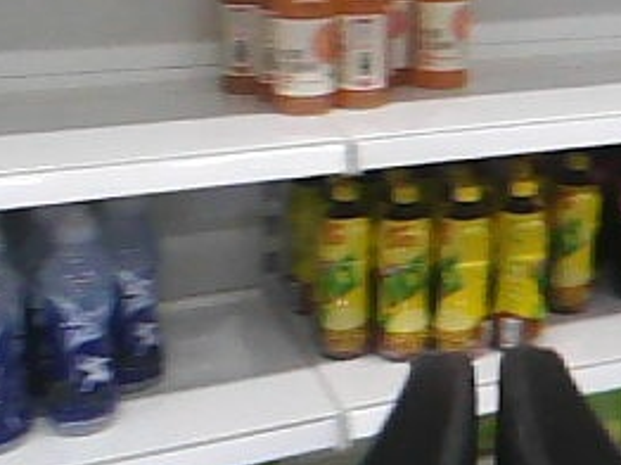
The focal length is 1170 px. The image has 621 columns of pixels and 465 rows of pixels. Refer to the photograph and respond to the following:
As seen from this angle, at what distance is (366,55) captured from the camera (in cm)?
123.9

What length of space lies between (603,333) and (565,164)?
208mm

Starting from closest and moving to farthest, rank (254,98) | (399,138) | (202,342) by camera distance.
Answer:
(399,138), (254,98), (202,342)

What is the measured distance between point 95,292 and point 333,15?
14.37 inches

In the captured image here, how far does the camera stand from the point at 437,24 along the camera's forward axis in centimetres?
129.2

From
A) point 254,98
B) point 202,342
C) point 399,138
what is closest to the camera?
point 399,138

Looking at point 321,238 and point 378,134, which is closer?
point 378,134

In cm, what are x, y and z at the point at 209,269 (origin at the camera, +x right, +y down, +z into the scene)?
(-12.2, 4.4, 147.4)

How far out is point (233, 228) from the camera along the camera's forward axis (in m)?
1.46

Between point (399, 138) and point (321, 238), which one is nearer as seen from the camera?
point (399, 138)

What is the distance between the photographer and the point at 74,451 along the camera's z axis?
120.5cm

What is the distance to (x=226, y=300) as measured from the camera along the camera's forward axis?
149.0cm

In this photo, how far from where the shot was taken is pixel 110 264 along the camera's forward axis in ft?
4.03

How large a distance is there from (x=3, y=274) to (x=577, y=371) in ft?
2.02

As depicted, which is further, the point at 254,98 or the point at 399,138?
the point at 254,98

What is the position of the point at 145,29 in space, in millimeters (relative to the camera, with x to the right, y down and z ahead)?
(-184, -229, 1348)

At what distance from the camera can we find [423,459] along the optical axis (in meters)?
0.09

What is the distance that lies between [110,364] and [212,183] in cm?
23.9

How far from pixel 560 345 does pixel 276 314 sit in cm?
34.5

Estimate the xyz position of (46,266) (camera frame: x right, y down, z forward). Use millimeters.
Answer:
(-256, 32, 1210)

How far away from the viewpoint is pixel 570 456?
0.09 metres

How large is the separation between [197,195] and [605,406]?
0.60 m

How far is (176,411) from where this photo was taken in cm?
126.6
